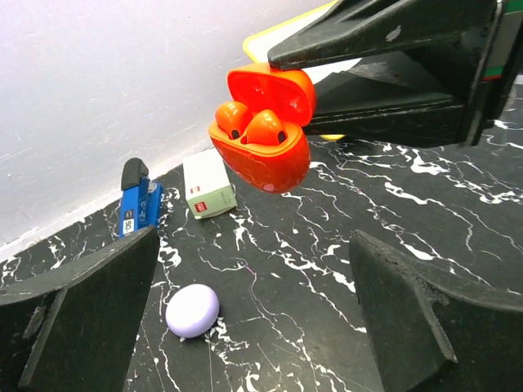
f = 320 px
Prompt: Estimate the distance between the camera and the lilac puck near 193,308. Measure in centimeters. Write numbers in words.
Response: Twenty-eight centimetres.

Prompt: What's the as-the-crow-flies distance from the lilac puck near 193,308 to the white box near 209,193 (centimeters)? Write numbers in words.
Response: Fourteen centimetres.

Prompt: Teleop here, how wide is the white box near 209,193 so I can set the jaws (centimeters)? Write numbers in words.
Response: Five centimetres.

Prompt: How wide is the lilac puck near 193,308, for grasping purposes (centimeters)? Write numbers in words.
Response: Five centimetres.

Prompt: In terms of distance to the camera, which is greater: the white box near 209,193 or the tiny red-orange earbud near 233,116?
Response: The white box.

